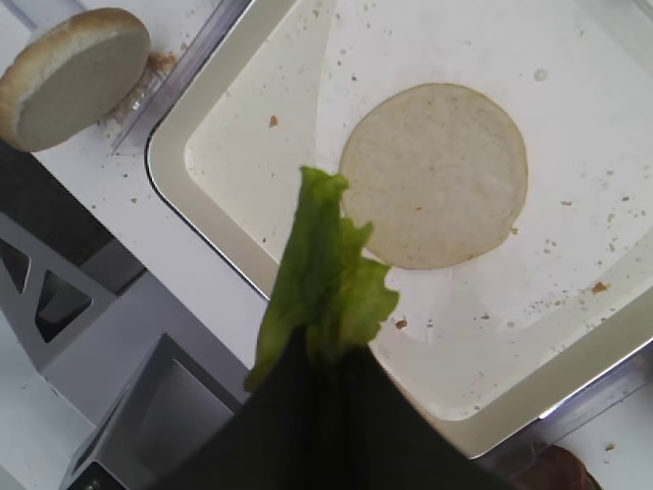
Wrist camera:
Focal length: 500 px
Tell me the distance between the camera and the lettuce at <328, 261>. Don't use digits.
one hundred three millimetres
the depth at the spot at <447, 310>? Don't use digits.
two hundred eighty-three millimetres
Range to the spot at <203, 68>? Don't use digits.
two hundred sixty-one millimetres
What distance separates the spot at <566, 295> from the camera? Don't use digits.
two hundred sixty-seven millimetres
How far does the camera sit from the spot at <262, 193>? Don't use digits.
two hundred ninety-two millimetres
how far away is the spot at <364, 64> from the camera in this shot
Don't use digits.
two hundred sixty-two millimetres
